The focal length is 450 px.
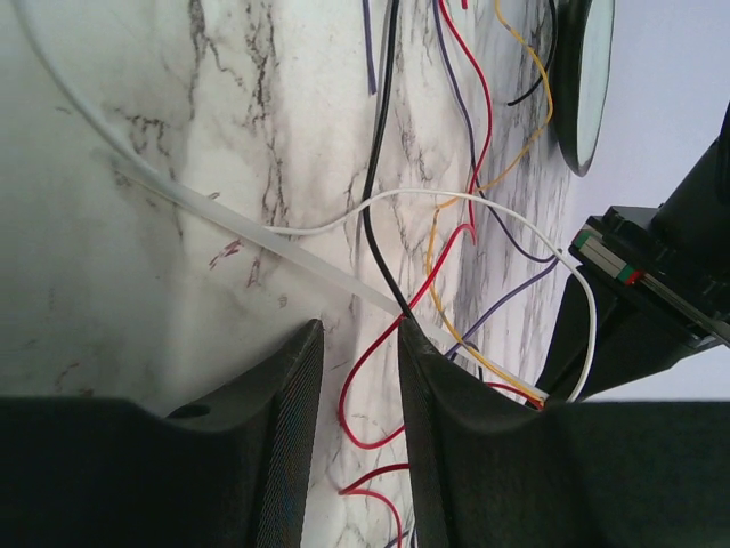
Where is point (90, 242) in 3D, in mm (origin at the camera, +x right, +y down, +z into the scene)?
(-55, -7, 88)

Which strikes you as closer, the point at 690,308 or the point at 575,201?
the point at 690,308

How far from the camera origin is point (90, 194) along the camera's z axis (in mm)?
86

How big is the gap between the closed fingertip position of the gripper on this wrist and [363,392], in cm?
4.9

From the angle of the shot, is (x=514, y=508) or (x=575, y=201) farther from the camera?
(x=575, y=201)

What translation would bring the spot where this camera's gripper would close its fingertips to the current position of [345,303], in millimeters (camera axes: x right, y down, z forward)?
(-3, -8, 19)

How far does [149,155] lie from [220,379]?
6.0 cm

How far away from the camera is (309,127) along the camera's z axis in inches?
5.42

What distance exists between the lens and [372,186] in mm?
171

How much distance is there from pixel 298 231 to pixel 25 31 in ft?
0.248

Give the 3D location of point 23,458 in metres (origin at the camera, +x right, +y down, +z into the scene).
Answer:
(-0.024, 0.012, 0.030)

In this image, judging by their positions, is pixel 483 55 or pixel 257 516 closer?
pixel 257 516

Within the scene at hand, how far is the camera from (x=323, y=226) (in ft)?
0.492

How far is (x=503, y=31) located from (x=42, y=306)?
0.293m

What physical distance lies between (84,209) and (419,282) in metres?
0.157

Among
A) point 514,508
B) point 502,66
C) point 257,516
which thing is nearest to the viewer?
point 514,508

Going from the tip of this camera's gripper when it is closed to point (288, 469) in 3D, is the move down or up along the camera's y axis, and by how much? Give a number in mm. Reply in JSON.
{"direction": "down", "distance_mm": 17}

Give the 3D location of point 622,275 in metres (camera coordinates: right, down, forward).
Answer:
(0.103, 0.000, 0.179)

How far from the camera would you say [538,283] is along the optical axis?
0.483 m

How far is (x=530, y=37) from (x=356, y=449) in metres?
0.319

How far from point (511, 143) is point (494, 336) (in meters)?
0.148

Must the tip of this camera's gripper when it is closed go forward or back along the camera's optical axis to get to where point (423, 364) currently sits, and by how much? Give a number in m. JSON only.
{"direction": "back", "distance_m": 0.048}

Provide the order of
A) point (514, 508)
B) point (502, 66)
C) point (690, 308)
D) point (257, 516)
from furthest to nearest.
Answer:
point (502, 66) → point (690, 308) → point (257, 516) → point (514, 508)

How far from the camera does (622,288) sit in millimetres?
179

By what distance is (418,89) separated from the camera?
19.4cm

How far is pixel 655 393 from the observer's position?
2.020ft

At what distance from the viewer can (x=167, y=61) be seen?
3.77 inches
